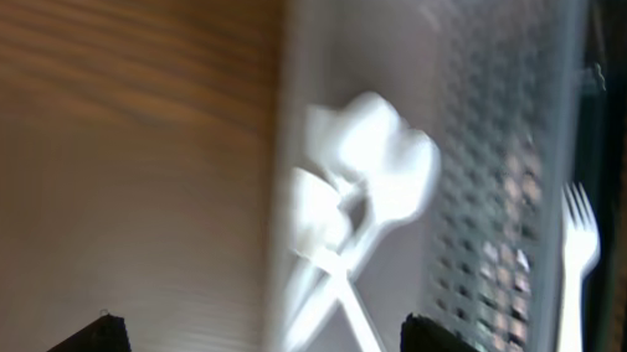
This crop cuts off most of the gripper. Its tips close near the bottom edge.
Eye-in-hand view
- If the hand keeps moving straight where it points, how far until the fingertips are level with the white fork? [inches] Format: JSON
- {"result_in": 6.7}
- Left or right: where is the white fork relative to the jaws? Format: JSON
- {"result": "right"}
